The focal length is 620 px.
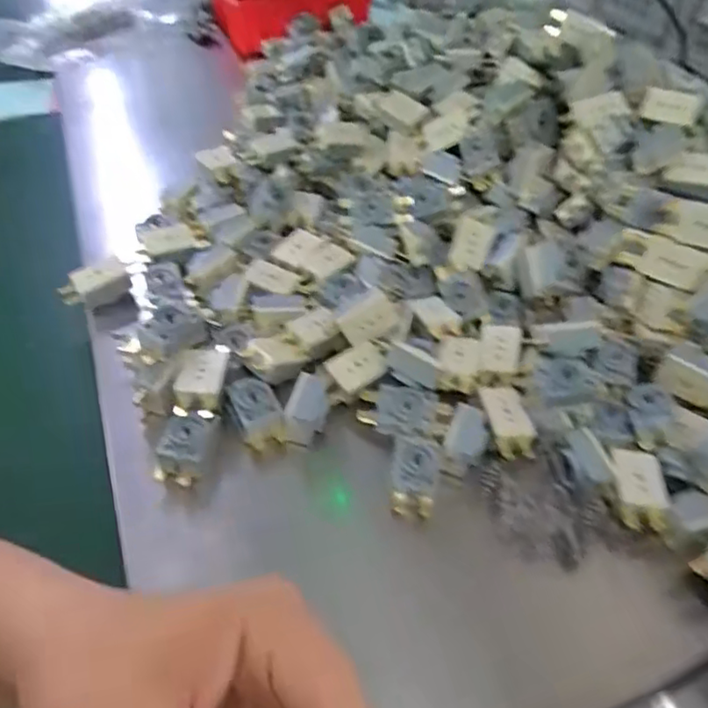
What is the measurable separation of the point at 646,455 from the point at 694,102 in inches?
11.80

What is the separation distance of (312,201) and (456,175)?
12.8 centimetres

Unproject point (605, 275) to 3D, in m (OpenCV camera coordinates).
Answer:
(0.179, -0.055, 0.437)

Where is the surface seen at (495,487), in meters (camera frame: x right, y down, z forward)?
(0.085, 0.080, 0.371)

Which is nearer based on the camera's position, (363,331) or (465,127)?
(363,331)

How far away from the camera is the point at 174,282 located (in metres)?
0.46

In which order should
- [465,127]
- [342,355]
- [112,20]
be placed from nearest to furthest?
[342,355]
[465,127]
[112,20]

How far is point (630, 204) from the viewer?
44.1cm

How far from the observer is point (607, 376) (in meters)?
0.41

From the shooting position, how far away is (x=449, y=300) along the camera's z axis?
1.517ft

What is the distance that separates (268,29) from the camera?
2.808 feet

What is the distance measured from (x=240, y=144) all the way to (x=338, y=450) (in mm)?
354

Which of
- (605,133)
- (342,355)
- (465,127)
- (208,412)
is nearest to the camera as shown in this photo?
(208,412)

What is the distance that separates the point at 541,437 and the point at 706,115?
28.9 cm

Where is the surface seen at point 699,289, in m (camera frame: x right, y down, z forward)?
(0.229, -0.043, 0.407)

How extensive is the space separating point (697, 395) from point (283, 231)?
33.1cm

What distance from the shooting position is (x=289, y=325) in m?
0.43

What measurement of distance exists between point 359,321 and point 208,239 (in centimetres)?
16.4

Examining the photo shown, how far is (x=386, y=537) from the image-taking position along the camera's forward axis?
1.264 feet

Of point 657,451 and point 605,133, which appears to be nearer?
point 657,451

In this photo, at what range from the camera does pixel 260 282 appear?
1.528 feet

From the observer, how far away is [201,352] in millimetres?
400

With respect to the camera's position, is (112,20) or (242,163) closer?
(242,163)
